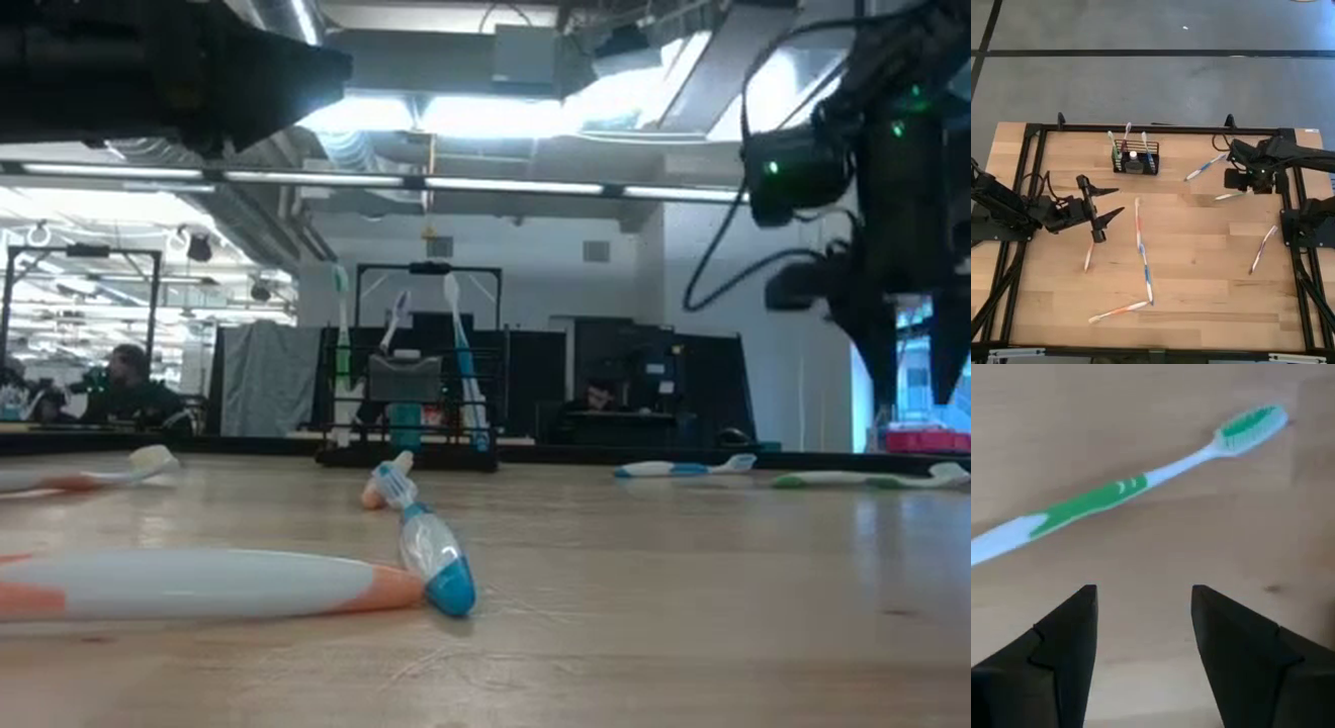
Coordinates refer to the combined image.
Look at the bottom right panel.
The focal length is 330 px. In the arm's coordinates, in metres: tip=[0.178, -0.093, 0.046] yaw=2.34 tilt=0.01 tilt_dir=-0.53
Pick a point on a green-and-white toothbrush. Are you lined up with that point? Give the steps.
Green-and-white toothbrush: at (1109, 494)
Spot straight below the gripper: (1140, 535)
Offset right in the picture ≈ -0.015 m
Offset up in the picture ≈ 0.023 m
Picture right, in the arm's axes = (cos(yaw), sin(yaw)) = (cos(2.34), sin(2.34)) = (-0.696, 0.718)
Picture up, in the arm's axes = (-sin(yaw), cos(yaw)) = (-0.718, -0.696)
Move = offset right × picture right + offset up × picture up = -0.015 × (-0.696, 0.718) + 0.023 × (-0.718, -0.696) = (-0.006, -0.027) m
Goal = tip + move = (0.178, -0.093) + (-0.006, -0.027) = (0.172, -0.120) m
Length of the move = √((-0.006)² + (-0.027)²) = 0.028 m
Lined up (within 0.02 m)? 0.028 ≥ 0.02, so no
